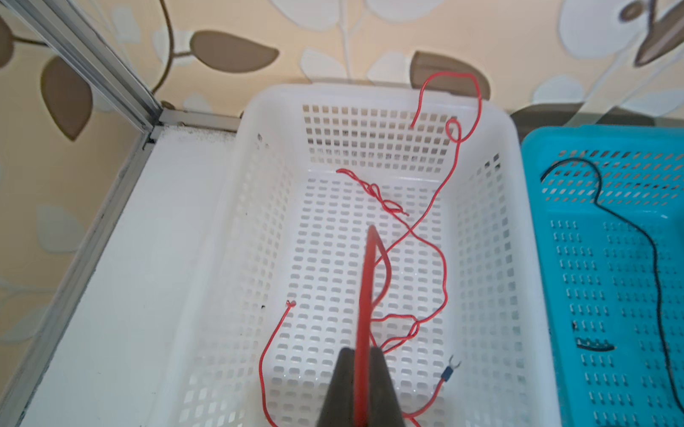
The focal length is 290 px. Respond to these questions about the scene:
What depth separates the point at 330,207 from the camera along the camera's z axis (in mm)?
350

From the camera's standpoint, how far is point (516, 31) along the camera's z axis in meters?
0.243

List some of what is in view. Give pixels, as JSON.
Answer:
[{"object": "red cable", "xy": [444, 266]}]

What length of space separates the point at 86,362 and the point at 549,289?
1.435 feet

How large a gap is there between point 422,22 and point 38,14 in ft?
1.282

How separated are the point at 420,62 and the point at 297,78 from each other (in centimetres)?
14.7

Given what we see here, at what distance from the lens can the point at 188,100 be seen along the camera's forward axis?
1.400ft

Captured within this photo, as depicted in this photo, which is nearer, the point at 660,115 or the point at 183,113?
the point at 660,115

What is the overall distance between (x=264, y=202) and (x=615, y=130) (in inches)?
13.68

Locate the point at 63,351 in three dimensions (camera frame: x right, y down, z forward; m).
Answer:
(-0.285, 0.132, 0.319)

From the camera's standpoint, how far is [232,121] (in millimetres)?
426

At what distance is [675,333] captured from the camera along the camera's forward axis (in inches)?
10.86

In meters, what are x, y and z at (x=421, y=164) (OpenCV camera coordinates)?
(0.098, -0.056, 0.337)

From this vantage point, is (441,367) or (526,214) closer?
(526,214)

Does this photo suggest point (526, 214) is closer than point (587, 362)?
Yes

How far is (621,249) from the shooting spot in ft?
1.010

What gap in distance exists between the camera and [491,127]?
268 mm

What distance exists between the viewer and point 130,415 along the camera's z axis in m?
0.294
